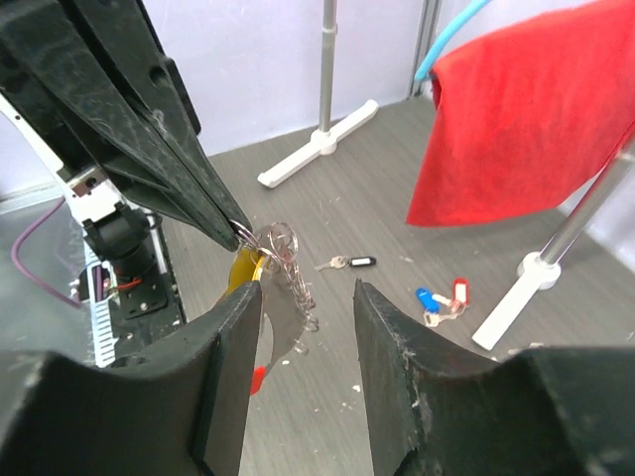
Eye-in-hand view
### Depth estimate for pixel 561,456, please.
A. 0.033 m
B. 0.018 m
A

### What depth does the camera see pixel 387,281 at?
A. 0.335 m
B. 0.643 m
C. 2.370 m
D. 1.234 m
B

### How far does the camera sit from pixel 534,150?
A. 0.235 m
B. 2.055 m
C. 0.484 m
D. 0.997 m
C

